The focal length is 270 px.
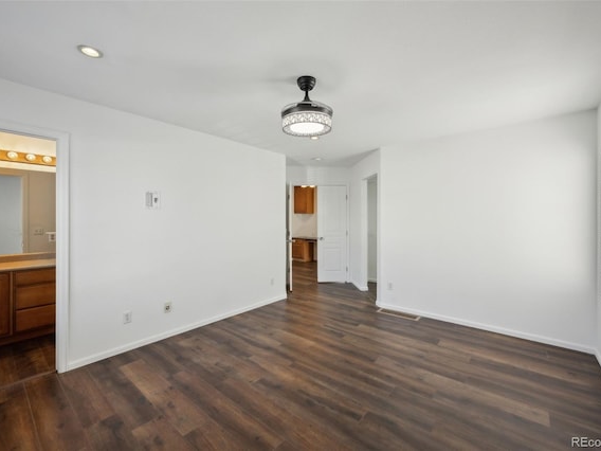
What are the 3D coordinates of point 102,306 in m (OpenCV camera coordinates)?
(-1.99, 0.81, 2.77)

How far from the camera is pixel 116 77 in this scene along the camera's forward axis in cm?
219

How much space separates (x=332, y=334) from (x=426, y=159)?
106 inches

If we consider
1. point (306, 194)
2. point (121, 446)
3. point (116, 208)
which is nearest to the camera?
point (121, 446)

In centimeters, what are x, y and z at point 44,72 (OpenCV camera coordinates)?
(-196, -117, 212)

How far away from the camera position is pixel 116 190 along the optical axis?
2854 mm

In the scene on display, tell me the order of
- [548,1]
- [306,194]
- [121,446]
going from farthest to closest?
[306,194], [121,446], [548,1]

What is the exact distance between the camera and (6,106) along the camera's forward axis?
2252mm

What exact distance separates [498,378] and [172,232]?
362 centimetres

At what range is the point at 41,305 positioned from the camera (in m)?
3.22

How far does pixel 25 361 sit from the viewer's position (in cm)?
272

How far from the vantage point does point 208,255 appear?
12.2 feet

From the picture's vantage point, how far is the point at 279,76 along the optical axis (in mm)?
2142

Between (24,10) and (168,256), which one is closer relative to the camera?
(24,10)

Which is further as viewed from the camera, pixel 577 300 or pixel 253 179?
pixel 253 179

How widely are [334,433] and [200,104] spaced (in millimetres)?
2946

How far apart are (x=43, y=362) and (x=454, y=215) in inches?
193

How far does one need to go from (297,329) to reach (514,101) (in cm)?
335

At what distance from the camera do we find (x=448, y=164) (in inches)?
145

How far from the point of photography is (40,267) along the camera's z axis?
3178 mm

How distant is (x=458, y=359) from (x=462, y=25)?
280cm

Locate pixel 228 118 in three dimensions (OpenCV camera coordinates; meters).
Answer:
(-0.80, -1.19, 3.04)

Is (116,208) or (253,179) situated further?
(253,179)
